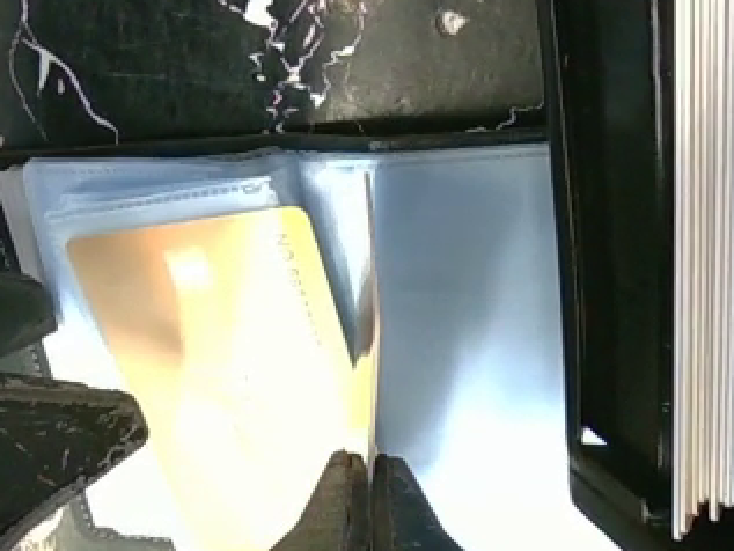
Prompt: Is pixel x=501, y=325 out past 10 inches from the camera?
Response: No

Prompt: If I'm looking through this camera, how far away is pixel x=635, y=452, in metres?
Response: Roughly 0.142 metres

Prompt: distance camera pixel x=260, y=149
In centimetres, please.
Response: Roughly 18.3 centimetres

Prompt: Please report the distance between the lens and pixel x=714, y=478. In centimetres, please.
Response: Roughly 11.8 centimetres

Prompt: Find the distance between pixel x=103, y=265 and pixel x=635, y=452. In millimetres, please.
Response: Roughly 113 millimetres

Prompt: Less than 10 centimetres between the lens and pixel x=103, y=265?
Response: No

